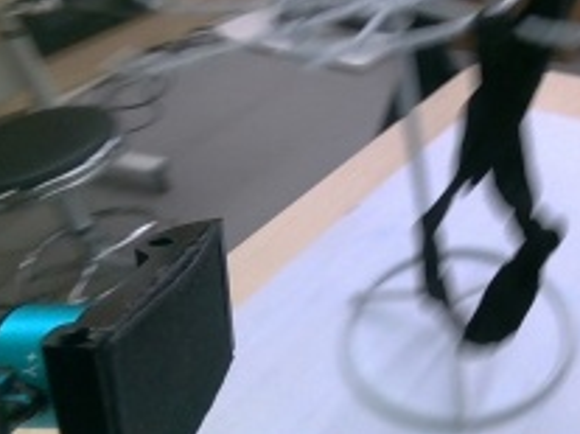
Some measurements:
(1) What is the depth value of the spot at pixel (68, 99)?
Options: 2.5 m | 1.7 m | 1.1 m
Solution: 2.5 m
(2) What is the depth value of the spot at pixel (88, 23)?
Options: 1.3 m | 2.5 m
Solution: 2.5 m
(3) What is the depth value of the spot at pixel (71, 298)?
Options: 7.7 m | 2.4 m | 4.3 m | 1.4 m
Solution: 1.4 m
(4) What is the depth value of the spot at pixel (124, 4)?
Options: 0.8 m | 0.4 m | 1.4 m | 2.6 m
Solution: 2.6 m
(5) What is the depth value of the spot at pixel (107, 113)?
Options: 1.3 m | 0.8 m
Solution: 1.3 m
